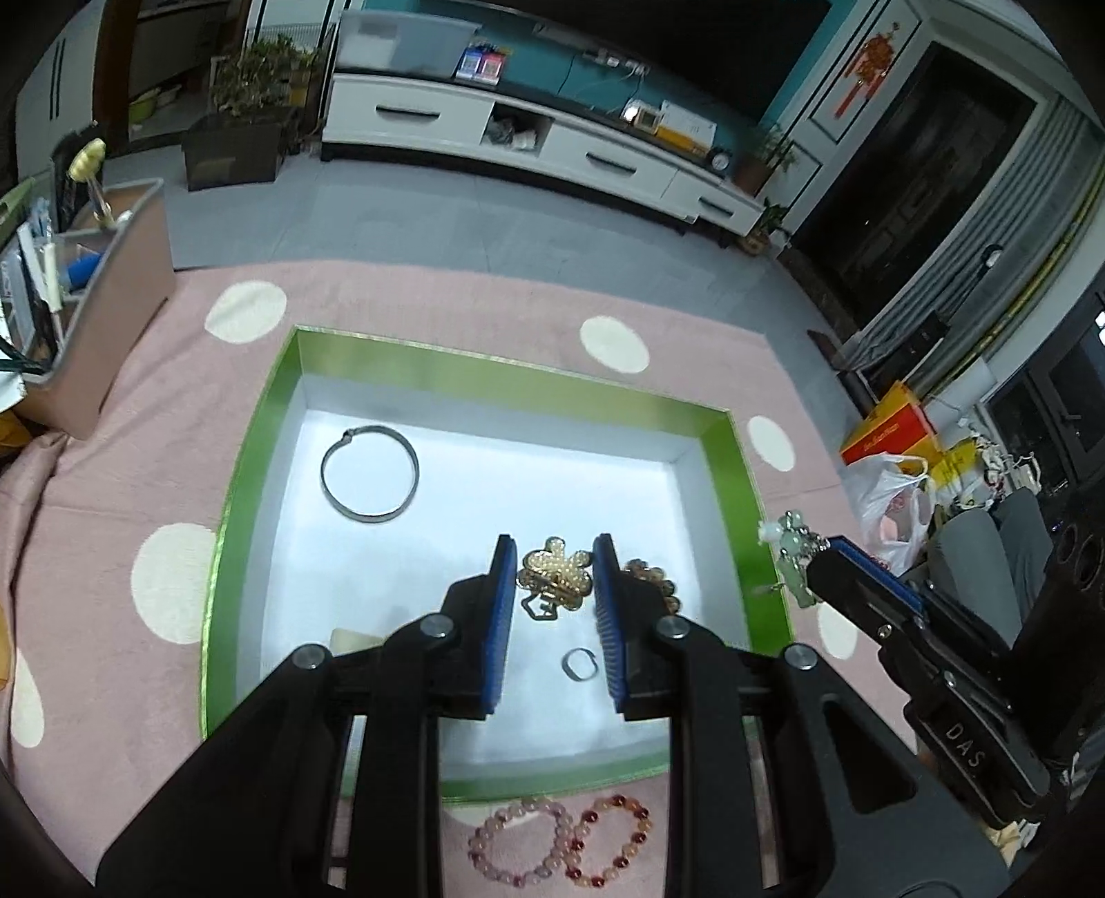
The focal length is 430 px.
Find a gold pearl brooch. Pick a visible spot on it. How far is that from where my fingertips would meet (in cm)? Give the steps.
Where the fingertips would meet: at (551, 548), depth ≈ 13.1 cm
Gold pearl brooch: at (556, 577), depth ≈ 11.8 cm
Ahead = object depth - fingertip depth = 11.8 - 13.1 = -1.3 cm
Right of the fingertips ≈ 0.2 cm
Down from the fingertips ≈ 0.5 cm
Straight-line distance = sqrt(ahead^2 + right^2 + down^2) = sqrt((-1.3)^2 + 0.2^2 + 0.5^2) = 1.4 cm
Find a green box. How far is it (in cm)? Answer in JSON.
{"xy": [733, 498], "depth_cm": 25.7}
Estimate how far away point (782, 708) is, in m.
0.06
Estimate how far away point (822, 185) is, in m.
1.90
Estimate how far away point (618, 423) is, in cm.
27.3
